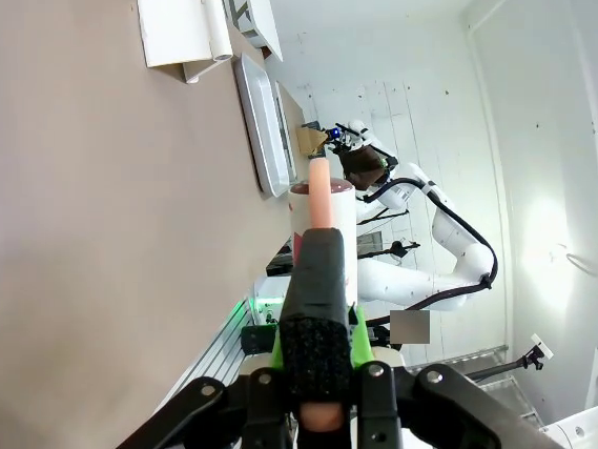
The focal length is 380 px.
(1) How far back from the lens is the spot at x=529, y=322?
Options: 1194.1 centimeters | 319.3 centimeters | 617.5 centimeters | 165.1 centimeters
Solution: 319.3 centimeters
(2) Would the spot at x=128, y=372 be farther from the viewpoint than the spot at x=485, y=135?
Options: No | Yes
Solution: No
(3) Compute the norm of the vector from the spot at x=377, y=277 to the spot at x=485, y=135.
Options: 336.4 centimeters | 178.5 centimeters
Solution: 336.4 centimeters
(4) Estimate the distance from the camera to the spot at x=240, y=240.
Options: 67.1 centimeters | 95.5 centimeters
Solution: 67.1 centimeters
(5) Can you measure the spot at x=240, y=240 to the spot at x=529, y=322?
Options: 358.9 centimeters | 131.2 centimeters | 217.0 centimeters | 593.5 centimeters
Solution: 358.9 centimeters
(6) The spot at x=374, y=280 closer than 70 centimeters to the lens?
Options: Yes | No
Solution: No
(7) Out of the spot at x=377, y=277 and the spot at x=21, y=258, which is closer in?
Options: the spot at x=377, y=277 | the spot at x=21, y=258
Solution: the spot at x=21, y=258
